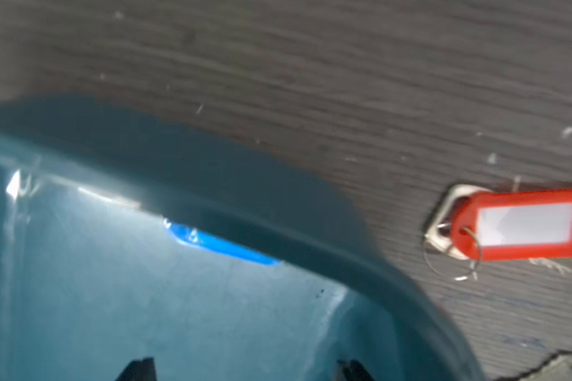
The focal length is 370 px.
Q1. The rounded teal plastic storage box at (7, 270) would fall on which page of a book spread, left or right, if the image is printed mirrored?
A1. right

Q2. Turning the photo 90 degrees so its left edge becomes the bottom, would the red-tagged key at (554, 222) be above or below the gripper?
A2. above

